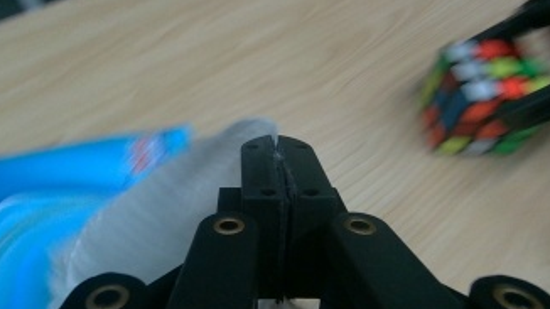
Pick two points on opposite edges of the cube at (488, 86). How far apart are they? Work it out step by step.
Actual span ≈ 7.7 cm
Opposite edges: (488, 41), (488, 152)
Span in pixels = 152 - 41 = 111 px
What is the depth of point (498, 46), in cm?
24.5
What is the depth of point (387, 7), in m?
0.377
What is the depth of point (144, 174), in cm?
18.2
